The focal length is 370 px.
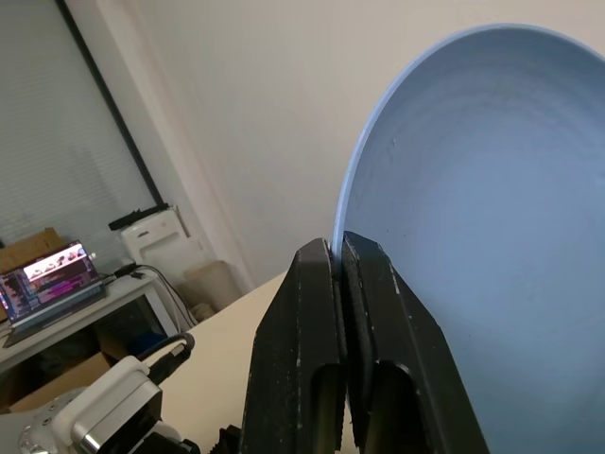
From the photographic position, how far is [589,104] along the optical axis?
0.15 m

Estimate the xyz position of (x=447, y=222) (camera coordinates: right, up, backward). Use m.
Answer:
(0.053, 0.001, -0.131)

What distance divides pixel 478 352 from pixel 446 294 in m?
0.02

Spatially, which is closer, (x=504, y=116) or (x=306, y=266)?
(x=306, y=266)

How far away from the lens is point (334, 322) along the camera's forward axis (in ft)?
0.21

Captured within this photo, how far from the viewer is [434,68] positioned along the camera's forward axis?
0.390ft

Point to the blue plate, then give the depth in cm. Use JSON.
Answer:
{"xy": [492, 190], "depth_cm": 13.9}

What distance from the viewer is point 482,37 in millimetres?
122

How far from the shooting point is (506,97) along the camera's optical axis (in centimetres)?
14.0

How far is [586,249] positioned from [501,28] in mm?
90

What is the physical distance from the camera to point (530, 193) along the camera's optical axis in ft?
0.47

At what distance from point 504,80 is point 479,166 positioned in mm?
33

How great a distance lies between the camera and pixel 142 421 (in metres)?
0.19

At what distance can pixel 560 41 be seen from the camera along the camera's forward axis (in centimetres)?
13.4

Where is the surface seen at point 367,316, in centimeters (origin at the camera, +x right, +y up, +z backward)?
(1.2, -1.6, -6.6)

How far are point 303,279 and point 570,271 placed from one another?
0.12 metres

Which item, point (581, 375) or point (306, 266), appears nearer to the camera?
point (306, 266)
